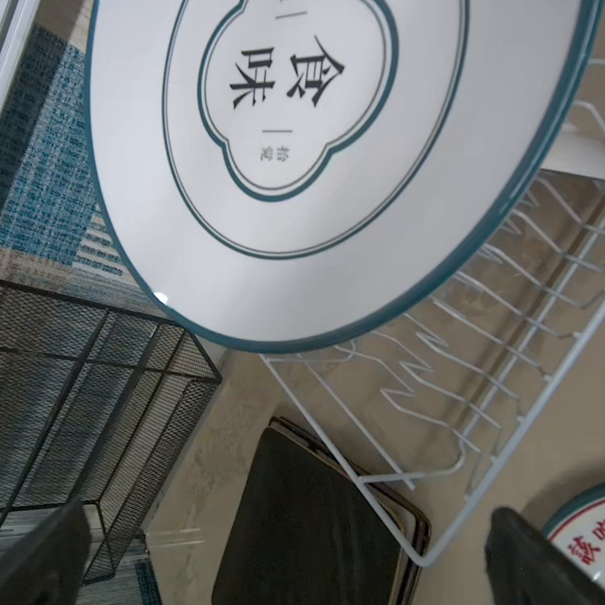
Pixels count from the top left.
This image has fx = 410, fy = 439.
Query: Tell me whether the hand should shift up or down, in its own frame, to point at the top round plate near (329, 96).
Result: up
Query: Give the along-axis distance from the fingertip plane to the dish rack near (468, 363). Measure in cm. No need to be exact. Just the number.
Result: 24
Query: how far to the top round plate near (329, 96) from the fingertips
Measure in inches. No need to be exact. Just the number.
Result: 5
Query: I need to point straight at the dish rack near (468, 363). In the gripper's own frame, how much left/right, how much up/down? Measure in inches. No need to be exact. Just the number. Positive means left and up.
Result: -7, -5
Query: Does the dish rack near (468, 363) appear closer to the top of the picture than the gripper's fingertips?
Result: yes
